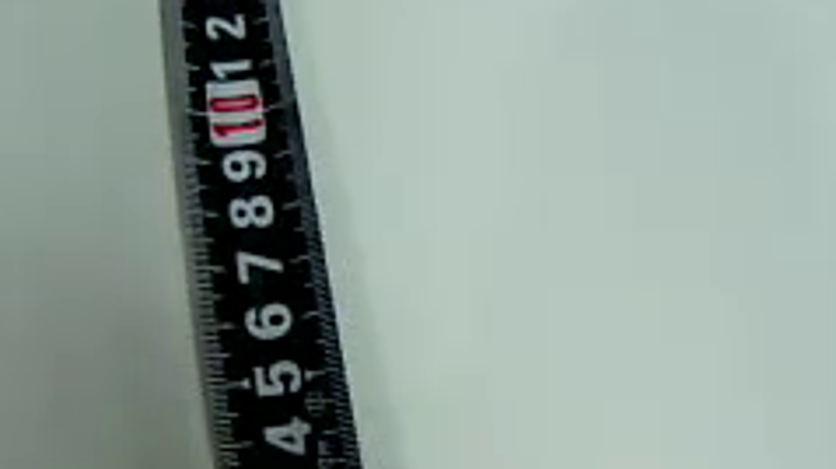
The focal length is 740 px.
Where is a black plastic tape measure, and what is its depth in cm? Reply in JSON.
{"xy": [274, 386], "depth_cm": 11.8}
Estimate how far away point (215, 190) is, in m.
0.126
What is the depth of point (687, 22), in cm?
14.8
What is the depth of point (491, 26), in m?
0.150
